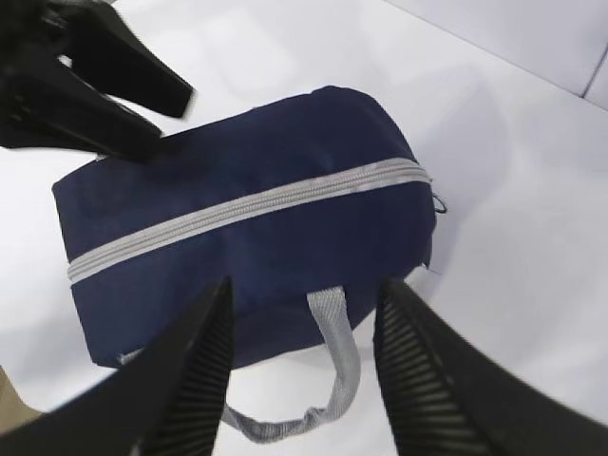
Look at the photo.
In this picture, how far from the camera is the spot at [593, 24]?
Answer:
402 mm
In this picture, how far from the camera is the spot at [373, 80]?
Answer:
546 mm
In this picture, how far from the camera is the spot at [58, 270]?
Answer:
528 mm
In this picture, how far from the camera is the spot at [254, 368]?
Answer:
431 mm
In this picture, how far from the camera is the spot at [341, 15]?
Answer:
603 mm
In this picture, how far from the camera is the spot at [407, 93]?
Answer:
528 mm
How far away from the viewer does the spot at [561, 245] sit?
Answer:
418 mm
